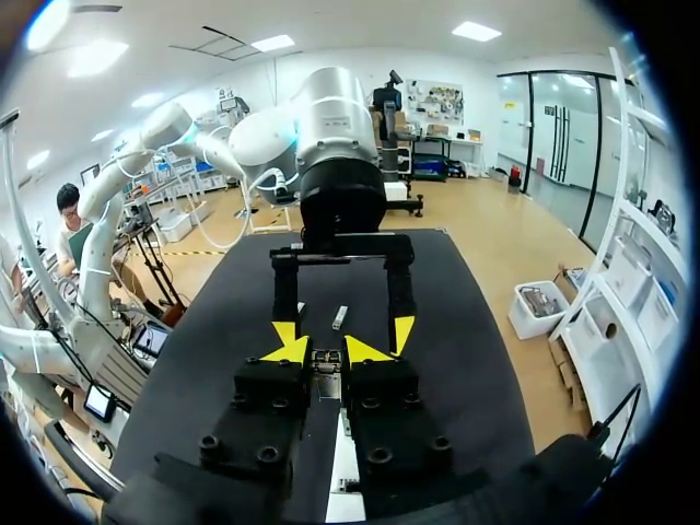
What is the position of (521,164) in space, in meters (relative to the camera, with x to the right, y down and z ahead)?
(3.233, -1.570, 2.807)

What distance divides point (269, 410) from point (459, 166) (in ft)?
12.95

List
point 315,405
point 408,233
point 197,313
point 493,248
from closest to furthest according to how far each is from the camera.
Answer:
point 315,405
point 197,313
point 408,233
point 493,248

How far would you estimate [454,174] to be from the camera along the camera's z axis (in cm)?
320.5

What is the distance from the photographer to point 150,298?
5.350 ft

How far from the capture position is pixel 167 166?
2577 mm

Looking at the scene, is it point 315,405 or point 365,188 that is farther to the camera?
point 315,405

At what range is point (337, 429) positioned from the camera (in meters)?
0.25

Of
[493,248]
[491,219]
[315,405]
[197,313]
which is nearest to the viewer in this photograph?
[315,405]

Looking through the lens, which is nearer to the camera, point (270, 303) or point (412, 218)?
point (270, 303)

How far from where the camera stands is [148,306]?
1.34 metres

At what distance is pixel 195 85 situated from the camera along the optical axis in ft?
9.01

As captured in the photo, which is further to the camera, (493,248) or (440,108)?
(440,108)

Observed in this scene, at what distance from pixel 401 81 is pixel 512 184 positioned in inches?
104.08

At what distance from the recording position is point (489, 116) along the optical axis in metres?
2.76

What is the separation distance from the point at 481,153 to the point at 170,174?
511.4 centimetres

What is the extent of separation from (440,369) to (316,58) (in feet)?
12.75

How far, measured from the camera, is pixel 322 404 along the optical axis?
11.31 inches

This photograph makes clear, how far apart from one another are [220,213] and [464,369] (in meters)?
3.38

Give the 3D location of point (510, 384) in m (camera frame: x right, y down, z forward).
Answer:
(0.285, 0.212, 0.249)

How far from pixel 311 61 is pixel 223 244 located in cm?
295.1

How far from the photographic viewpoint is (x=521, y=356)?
904mm

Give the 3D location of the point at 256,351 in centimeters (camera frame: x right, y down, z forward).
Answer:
(-14.2, 17.5, 37.4)
